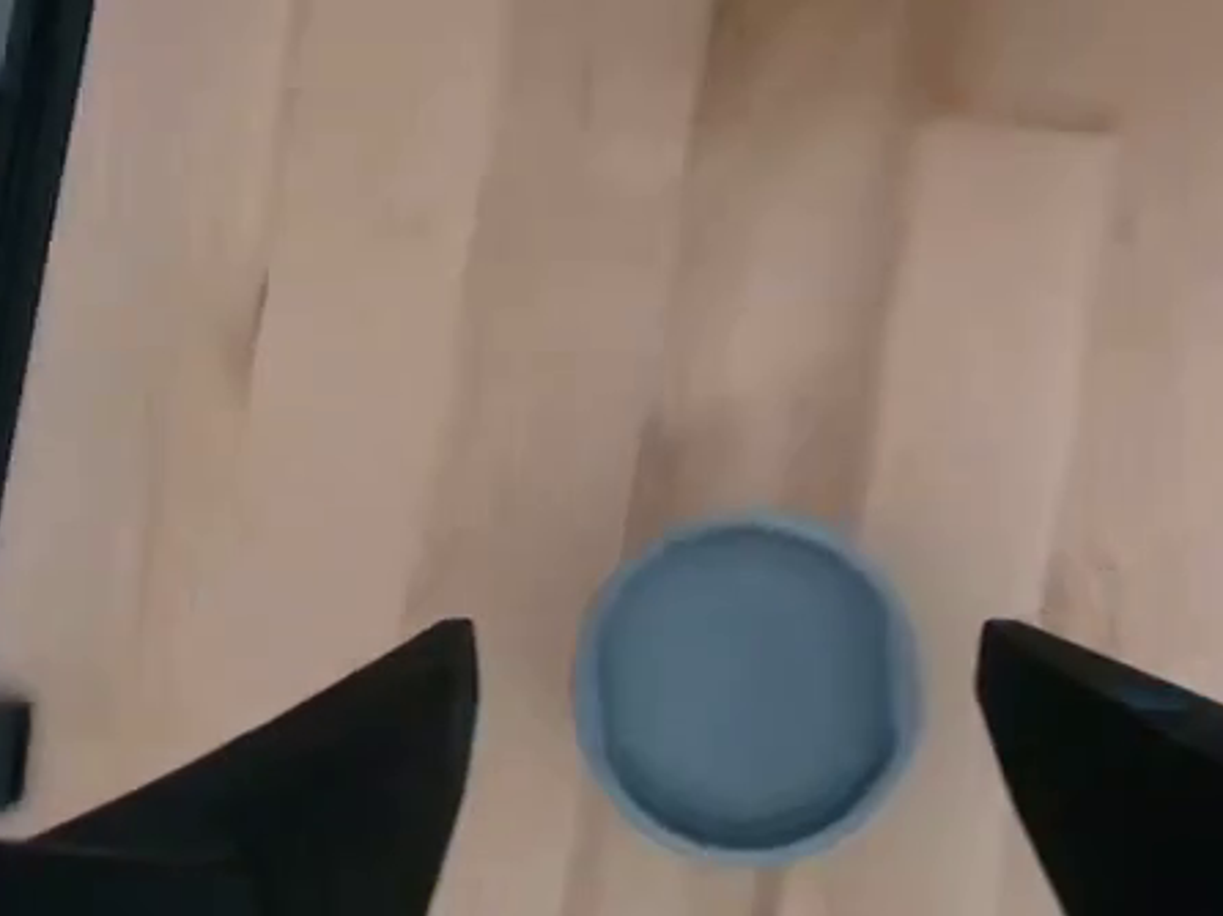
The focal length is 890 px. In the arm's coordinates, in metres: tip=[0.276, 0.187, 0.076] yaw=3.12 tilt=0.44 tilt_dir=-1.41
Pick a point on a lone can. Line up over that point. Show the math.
Lone can: pixel (744, 681)
Going straight down, the gripper lands at: (741, 625)
Error right in the image ≈ 0.000 m
Error up in the image ≈ -0.010 m
Image right, in the arm's axes = (cos(yaw), sin(yaw)) = (cos(3.12), sin(3.12)) = (-1.000, 0.022)
Image up, in the arm's axes = (-sin(yaw), cos(yaw)) = (-0.022, -1.000)
Move = error right × image right + error up × image up = 0.000 × (-1.000, 0.022) + (-0.010) × (-0.022, -1.000) = (0.000, 0.010) m
Target = tip + move = (0.276, 0.187) + (0.000, 0.010) = (0.276, 0.197) m
Distance to move = √(0.000² + 0.010²) = 0.010 m
Lined up to begin with (within 0.02 m)? 0.010 < 0.02, so yes
